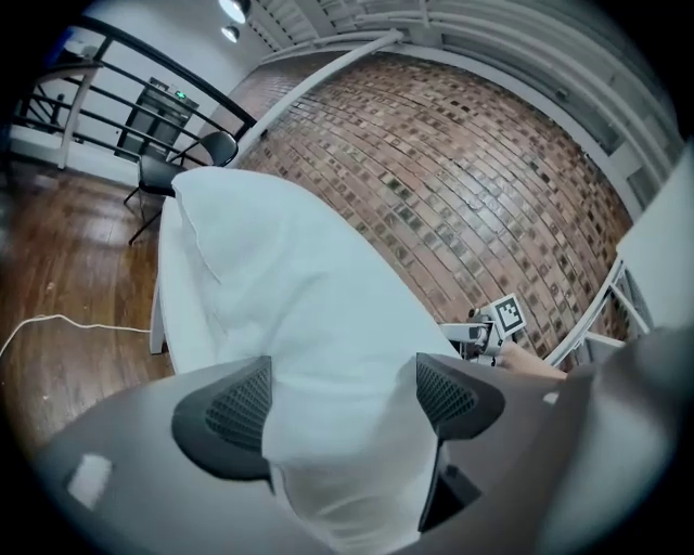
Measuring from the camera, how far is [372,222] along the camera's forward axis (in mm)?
671

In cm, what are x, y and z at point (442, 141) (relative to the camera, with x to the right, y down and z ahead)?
(45.2, -63.8, 56.8)

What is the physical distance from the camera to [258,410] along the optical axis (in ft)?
0.212

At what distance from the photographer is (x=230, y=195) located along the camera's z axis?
13.8 cm

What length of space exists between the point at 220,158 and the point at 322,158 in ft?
2.023

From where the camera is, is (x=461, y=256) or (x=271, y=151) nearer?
(x=461, y=256)

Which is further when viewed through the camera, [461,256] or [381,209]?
[381,209]

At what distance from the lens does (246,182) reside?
15.1 cm

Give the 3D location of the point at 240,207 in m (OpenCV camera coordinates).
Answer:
(-0.101, -0.067, 0.133)

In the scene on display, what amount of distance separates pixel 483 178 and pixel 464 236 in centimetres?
29.0

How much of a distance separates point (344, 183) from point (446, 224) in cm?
50.6

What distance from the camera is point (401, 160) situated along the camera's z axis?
0.639 m

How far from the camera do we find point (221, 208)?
5.13 inches

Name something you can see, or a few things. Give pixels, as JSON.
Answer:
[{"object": "cushion", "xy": [305, 293]}]

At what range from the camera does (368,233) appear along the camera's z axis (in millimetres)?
675

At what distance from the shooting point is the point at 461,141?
1.748 feet

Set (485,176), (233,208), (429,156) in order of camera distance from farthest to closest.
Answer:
(429,156), (485,176), (233,208)

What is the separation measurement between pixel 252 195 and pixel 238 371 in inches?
6.24
